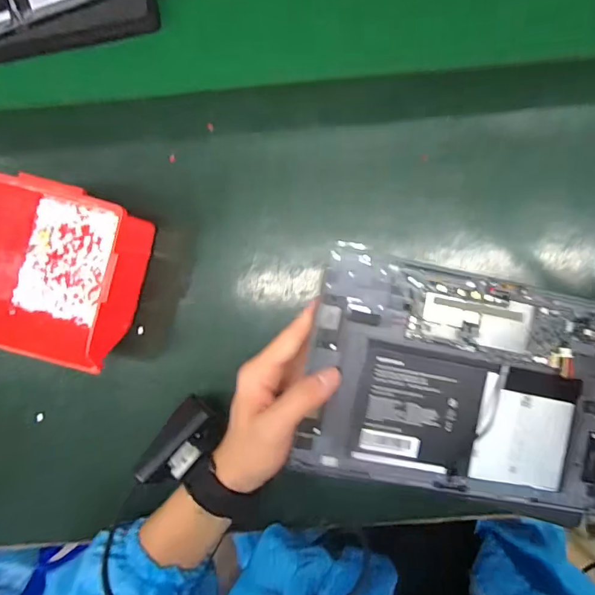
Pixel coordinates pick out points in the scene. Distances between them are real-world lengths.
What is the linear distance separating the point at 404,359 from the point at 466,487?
4.40 inches

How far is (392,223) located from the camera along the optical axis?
362mm

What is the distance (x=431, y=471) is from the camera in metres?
0.322

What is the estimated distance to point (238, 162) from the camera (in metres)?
0.381

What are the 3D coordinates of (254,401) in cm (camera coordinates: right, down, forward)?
(-2.9, 7.5, 31.7)

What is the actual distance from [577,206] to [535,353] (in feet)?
0.463

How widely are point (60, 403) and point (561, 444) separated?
1.422 feet

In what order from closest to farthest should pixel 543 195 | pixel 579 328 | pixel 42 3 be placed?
1. pixel 579 328
2. pixel 543 195
3. pixel 42 3

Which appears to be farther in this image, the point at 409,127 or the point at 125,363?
the point at 125,363

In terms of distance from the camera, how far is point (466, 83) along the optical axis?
33.7cm

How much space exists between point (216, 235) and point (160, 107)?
0.406 ft

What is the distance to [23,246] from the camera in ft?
1.323

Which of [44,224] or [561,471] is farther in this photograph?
[44,224]

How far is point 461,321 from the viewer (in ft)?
1.039

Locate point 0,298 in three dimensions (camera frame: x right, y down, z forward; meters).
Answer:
(-0.249, 0.000, 0.391)

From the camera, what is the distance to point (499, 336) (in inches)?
12.42

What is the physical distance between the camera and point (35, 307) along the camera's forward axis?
1.317ft

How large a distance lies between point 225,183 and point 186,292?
4.03 inches

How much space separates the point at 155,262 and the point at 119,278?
0.054m

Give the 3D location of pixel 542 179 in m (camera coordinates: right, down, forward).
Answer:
(0.216, -0.103, 0.349)

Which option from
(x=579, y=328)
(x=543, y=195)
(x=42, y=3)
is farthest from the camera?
(x=42, y=3)

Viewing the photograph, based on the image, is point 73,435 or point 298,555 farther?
point 73,435

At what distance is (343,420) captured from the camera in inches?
12.66
